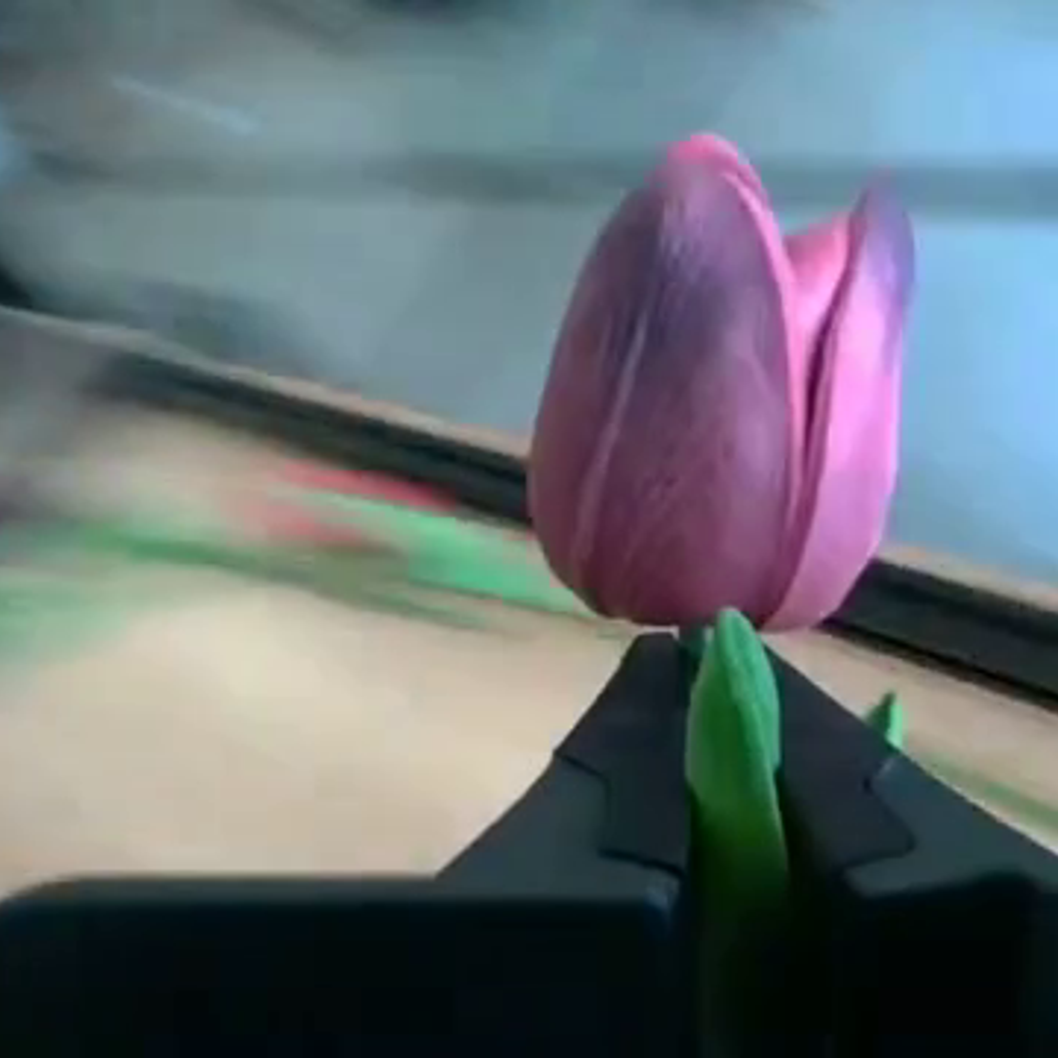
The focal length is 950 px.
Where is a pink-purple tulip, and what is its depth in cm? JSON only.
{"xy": [718, 412], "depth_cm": 9.6}
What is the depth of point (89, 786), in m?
0.43
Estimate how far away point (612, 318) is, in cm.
10.0
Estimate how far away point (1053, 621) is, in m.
0.28
